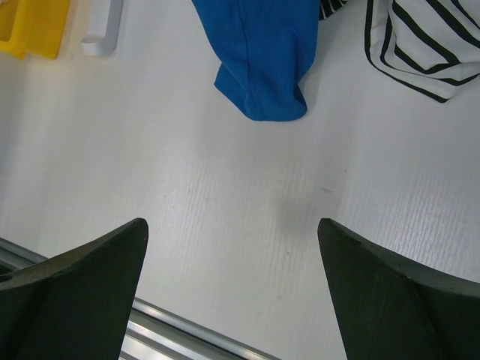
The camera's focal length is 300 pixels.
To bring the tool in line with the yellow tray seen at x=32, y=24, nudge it left.
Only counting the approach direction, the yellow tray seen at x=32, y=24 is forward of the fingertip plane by 0.297 meters.
